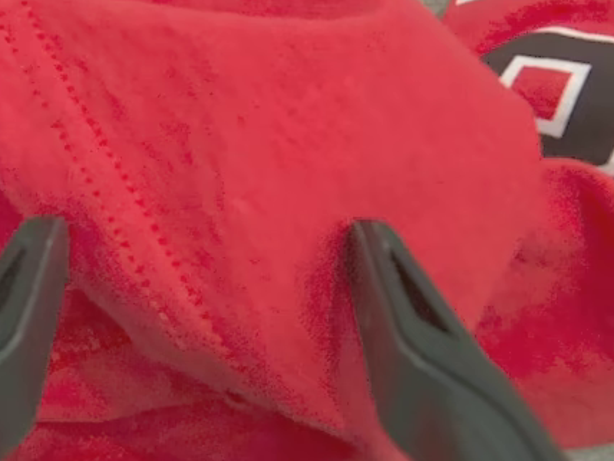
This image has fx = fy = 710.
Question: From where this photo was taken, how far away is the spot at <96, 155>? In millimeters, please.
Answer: approx. 108 millimeters

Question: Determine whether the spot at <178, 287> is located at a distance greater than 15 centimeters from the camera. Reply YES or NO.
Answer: NO

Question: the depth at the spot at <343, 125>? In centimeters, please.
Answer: approx. 12.1 centimeters

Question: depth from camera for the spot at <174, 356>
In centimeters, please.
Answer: approx. 11.1 centimeters

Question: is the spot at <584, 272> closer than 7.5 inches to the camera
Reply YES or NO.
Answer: YES

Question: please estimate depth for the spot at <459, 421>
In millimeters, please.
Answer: approx. 78 millimeters

